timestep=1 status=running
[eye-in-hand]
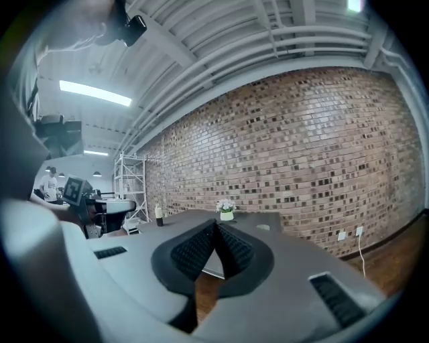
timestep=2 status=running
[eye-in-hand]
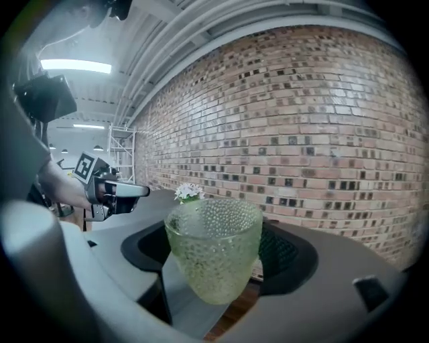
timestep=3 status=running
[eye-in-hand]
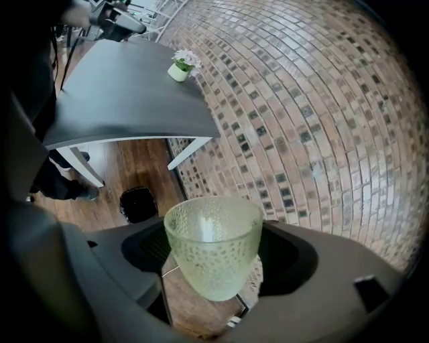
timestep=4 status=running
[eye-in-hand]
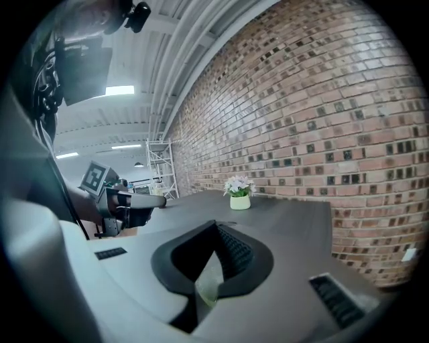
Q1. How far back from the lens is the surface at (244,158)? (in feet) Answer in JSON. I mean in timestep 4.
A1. {"estimate_ft": 2.6}

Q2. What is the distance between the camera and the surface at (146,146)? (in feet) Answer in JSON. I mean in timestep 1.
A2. {"estimate_ft": 8.0}

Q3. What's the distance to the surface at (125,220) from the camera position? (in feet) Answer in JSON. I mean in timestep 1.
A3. {"estimate_ft": 5.5}

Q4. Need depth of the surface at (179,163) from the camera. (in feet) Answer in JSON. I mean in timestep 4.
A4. {"estimate_ft": 7.2}

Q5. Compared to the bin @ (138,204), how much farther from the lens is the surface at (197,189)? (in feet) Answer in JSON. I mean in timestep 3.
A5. {"estimate_ft": 0.8}

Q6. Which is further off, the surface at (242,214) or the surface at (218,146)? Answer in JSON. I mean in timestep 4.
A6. {"estimate": "surface at (218,146)"}

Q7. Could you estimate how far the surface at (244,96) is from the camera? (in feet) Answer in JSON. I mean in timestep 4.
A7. {"estimate_ft": 2.3}

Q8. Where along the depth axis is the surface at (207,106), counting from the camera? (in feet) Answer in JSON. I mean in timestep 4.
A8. {"estimate_ft": 3.6}

